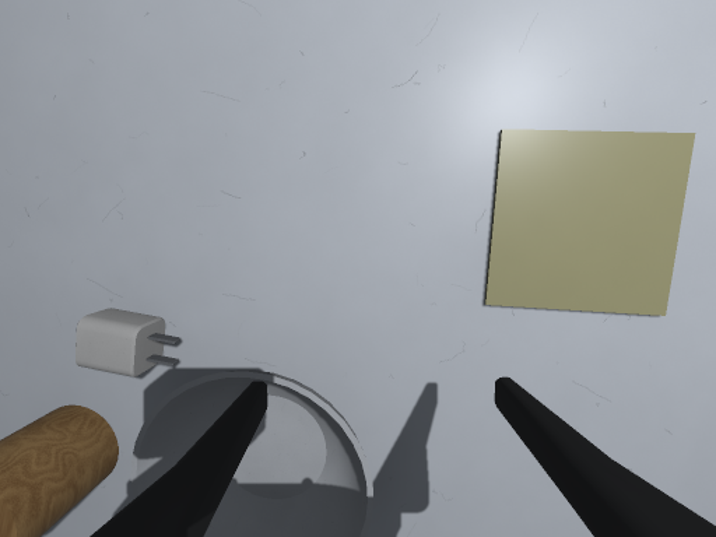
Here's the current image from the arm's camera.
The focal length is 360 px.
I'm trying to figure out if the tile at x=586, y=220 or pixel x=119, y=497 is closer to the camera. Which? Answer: The tile at x=586, y=220.
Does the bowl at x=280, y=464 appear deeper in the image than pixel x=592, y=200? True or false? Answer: True.
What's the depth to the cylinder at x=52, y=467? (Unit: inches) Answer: 7.4 in.
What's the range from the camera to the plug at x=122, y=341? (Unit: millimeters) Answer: 187 mm.
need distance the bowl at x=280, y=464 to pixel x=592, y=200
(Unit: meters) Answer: 0.224 m.
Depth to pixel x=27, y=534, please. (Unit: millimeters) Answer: 171 mm.
